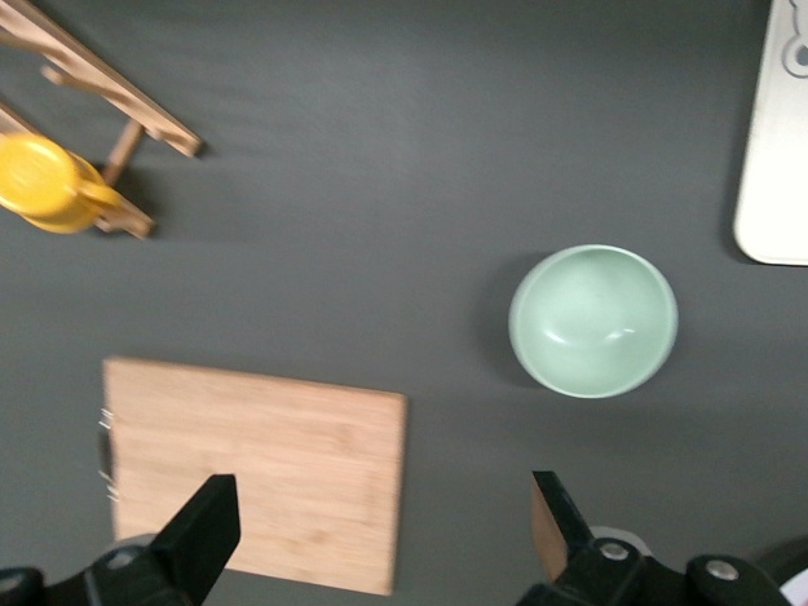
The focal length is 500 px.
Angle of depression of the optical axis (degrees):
76 degrees
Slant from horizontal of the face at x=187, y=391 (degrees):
1 degree
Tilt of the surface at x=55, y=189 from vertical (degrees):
64 degrees
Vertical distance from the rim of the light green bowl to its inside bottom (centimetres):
4.7 cm
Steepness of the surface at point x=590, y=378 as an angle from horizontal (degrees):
59 degrees
